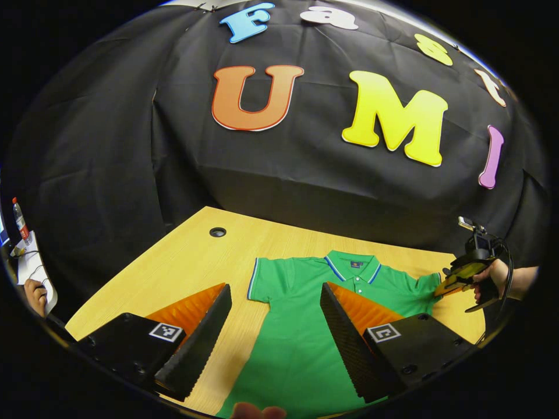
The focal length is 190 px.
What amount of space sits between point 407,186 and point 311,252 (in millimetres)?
382

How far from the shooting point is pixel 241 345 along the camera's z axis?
22.9 cm

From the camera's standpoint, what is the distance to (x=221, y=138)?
55.4 centimetres

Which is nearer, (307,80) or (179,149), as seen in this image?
(307,80)

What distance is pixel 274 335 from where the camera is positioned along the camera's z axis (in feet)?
0.846

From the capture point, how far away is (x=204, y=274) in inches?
14.96

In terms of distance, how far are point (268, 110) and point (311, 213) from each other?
404mm

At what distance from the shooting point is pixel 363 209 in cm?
55.9

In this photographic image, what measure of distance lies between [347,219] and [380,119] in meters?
0.385

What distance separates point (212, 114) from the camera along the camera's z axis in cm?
52.7

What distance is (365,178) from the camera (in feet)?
1.675

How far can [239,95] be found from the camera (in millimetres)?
490

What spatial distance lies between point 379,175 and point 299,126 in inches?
11.41

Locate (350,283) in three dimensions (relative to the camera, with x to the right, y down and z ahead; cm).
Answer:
(17.7, 20.7, 40.7)

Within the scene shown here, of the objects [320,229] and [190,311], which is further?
[320,229]

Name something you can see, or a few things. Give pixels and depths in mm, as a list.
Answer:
- table [183, 262]: 403 mm

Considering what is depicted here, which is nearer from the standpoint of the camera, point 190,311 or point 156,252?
point 190,311

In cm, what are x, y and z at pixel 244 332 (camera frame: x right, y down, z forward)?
(-6.3, 24.5, 25.7)
